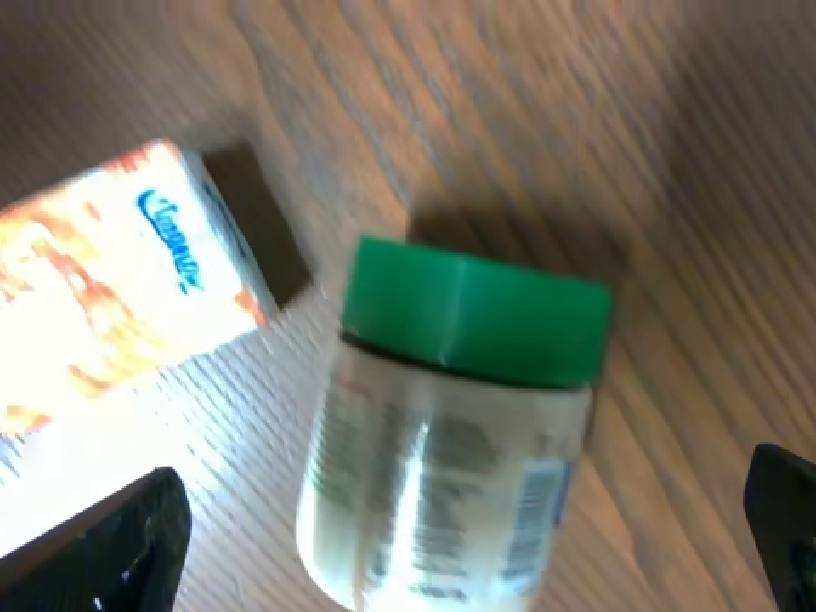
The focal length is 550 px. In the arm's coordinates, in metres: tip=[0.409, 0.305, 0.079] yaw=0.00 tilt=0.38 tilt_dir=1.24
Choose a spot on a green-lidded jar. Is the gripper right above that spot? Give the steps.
Green-lidded jar: pixel (459, 323)
Where the gripper would land: (440, 462)
Gap right in the image ≈ 0.004 m
Gap up in the image ≈ 0.029 m
Image right, in the arm's axes = (cos(yaw), sin(yaw)) = (cos(0.00), sin(0.00)) = (1.000, 0.000)
Image up, in the arm's axes = (-sin(yaw), cos(yaw)) = (0.000, 1.000)
Move = gap right * image right + gap up * image up = 0.004 * (1.000, 0.000) + 0.029 * (0.000, 1.000) = (0.004, 0.029) m
New position = tip + move = (0.409, 0.305) + (0.004, 0.029) = (0.413, 0.334) m
Length of the move = sqrt(0.004^2 + 0.029^2) = 0.029 m
Lined up (within 0.02 m)? 0.029 >= 0.02, so no
